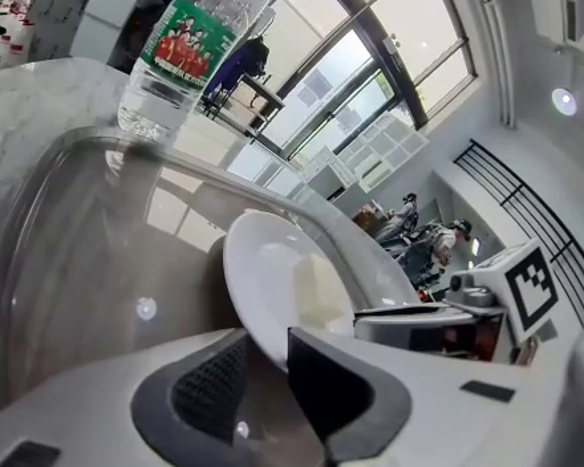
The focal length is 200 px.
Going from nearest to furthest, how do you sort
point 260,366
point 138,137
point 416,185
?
point 260,366, point 138,137, point 416,185

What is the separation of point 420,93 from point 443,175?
1.94 metres

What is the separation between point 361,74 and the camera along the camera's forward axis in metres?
2.63

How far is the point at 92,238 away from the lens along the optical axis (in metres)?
0.07

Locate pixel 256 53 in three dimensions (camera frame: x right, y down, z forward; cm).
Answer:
(-34.5, -203.8, 175.2)

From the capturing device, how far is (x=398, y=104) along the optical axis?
314.7 centimetres

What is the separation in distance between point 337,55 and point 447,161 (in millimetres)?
3573

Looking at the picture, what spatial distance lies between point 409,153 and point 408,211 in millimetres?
1567

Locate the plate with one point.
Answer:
[278, 273]

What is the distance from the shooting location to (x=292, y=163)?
3.51 m

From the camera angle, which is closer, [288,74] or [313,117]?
[288,74]

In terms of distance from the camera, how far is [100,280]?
0.07 meters

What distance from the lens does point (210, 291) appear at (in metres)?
0.11

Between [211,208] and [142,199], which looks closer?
[142,199]

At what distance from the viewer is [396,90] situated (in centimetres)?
292.3

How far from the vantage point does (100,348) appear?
5.4cm

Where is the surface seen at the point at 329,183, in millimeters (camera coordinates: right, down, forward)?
(600, -776, 3068)

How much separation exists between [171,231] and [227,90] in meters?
2.68
